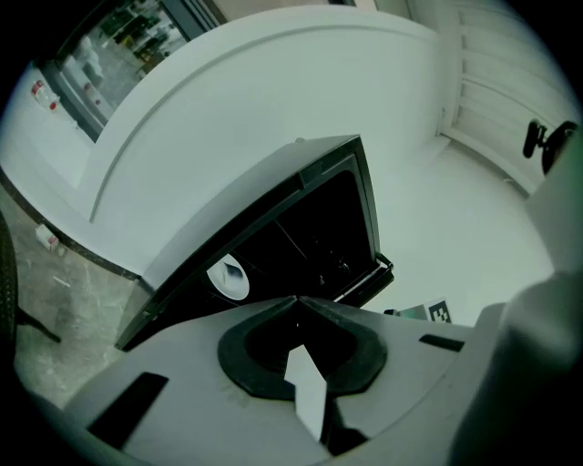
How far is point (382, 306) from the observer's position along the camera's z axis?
58.6cm

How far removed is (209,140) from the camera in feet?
1.051

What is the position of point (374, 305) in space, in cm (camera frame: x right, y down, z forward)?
(41.2, 38.2, 60.2)

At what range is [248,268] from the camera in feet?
1.792

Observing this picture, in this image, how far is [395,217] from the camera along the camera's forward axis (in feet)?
2.503

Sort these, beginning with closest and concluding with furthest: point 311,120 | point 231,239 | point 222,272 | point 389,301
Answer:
point 231,239
point 222,272
point 311,120
point 389,301

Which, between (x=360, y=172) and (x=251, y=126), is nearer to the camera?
(x=360, y=172)

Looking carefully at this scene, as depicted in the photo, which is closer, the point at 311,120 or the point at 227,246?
the point at 227,246

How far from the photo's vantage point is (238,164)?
1.231ft

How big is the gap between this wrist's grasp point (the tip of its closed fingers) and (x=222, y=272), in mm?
275

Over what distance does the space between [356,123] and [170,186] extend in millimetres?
692

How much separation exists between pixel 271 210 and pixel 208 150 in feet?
1.133

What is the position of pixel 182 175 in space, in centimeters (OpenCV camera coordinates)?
(-33.3, -16.8, 32.6)

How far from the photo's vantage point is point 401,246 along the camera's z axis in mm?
681

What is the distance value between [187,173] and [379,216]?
3.265 ft

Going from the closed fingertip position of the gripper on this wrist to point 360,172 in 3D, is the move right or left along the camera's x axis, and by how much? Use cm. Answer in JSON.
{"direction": "right", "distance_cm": 9.2}

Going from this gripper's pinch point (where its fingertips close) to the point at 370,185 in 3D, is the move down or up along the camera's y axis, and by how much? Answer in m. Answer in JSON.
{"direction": "up", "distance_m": 0.132}

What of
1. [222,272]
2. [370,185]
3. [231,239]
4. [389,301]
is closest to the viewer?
[231,239]

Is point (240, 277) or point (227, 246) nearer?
point (227, 246)

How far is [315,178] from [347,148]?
0.063 meters

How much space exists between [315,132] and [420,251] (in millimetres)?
822

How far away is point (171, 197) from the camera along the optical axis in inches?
13.19

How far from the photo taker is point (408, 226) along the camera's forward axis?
70.8 cm

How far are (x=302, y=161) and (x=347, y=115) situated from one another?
0.448 m

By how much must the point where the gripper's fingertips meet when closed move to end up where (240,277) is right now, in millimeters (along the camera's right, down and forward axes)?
(-158, 74, 248)

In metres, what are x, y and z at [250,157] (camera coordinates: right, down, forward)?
(-0.136, -0.225, 0.379)

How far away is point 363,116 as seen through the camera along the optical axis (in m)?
0.423
